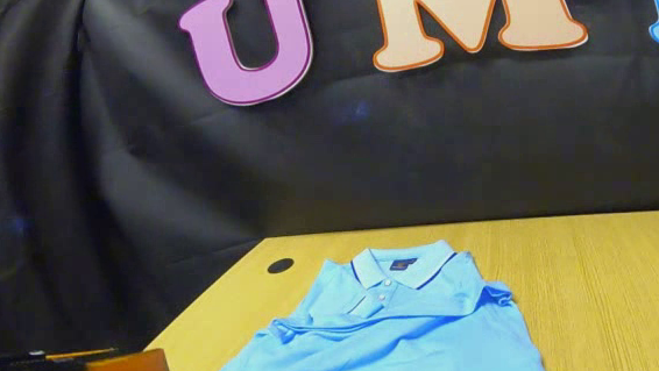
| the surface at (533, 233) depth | 531 mm |
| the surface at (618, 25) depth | 429 mm |
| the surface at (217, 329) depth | 529 mm |
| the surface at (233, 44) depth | 674 mm |
